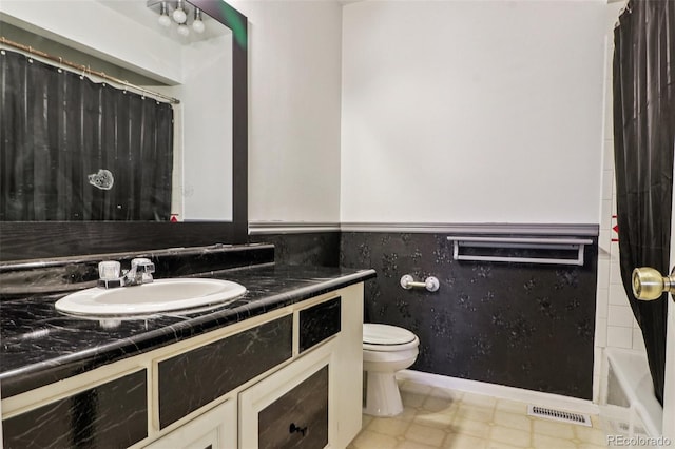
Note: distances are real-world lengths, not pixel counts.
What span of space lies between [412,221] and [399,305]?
20.6 inches

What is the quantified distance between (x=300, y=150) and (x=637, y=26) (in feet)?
5.03

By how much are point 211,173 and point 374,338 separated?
1126 mm

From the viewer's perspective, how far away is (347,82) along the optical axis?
8.32 feet

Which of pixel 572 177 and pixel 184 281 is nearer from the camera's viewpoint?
pixel 184 281

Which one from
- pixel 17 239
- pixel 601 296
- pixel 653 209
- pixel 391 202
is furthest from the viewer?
pixel 391 202

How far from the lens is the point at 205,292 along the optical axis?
4.09 feet

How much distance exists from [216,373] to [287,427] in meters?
0.40

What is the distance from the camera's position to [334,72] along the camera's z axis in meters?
2.47

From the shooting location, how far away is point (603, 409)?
6.11 ft

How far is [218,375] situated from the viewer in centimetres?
90

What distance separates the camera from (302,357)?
4.05 feet

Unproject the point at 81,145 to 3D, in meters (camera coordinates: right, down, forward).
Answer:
(-0.79, -0.24, 1.20)

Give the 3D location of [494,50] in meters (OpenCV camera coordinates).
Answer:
(0.86, -0.96, 2.14)

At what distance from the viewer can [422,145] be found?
2314mm

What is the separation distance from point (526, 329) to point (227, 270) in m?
1.60

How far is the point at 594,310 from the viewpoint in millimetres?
1979

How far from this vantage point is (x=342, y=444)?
150cm

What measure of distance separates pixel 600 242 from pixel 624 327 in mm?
424

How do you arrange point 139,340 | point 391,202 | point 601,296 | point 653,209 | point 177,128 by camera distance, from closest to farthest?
point 139,340 < point 653,209 < point 177,128 < point 601,296 < point 391,202

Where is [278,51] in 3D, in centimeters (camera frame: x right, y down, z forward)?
(-30, -89, 201)

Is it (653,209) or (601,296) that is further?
(601,296)

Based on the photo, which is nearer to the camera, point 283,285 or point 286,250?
point 283,285
